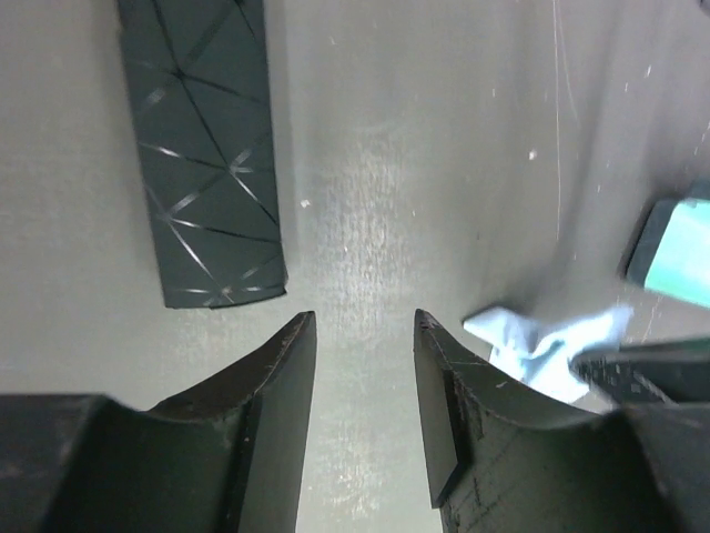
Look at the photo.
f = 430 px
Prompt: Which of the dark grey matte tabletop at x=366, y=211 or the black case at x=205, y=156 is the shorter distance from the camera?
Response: The black case.

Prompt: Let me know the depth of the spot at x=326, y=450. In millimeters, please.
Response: 276 millimeters.

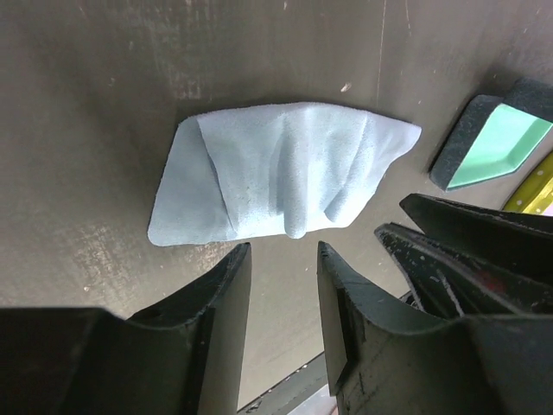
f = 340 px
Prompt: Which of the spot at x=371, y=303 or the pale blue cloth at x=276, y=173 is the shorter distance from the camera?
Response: The spot at x=371, y=303.

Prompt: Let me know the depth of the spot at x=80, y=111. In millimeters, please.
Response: 88 millimeters.

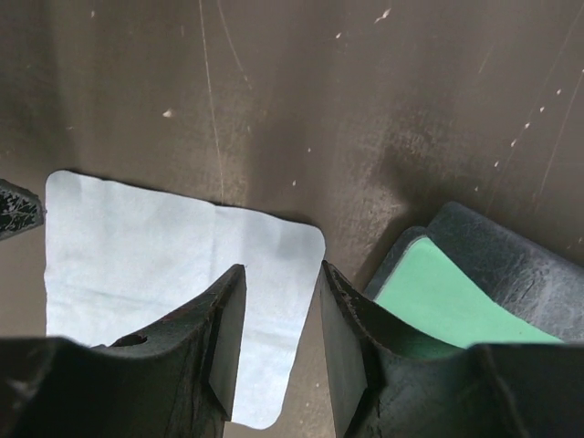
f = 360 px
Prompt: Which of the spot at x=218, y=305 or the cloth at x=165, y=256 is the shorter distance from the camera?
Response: The spot at x=218, y=305.

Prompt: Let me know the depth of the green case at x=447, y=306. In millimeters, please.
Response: 182 millimeters.

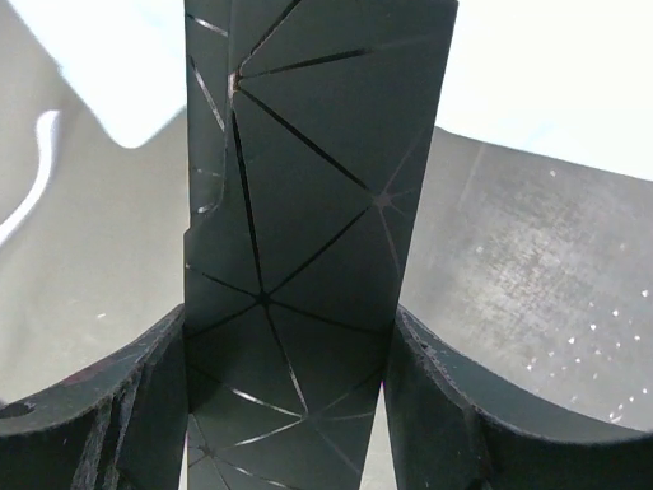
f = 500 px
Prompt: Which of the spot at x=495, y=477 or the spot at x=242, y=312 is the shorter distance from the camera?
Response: The spot at x=495, y=477.

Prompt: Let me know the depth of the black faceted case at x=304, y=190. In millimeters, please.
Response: 108 millimeters.

